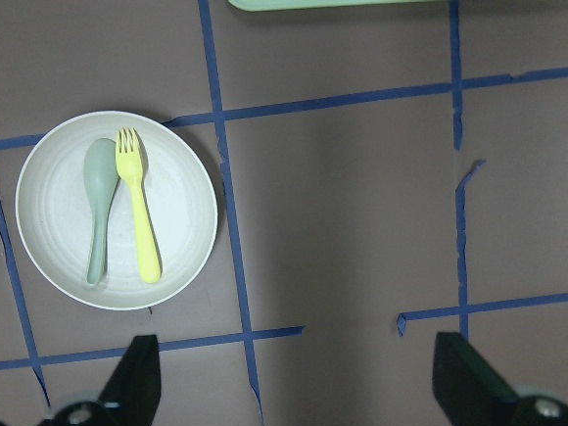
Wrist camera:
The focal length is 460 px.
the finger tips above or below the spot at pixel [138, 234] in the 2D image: below
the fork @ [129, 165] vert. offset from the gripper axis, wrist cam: 1.7 inches up
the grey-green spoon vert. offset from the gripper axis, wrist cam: 1.3 inches up
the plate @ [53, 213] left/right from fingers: 9.2 inches left
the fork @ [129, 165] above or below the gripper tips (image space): above
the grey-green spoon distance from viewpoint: 18.0 inches
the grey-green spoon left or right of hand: left
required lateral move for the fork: left
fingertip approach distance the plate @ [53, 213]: 12.4 inches
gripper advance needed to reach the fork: 12.0 inches
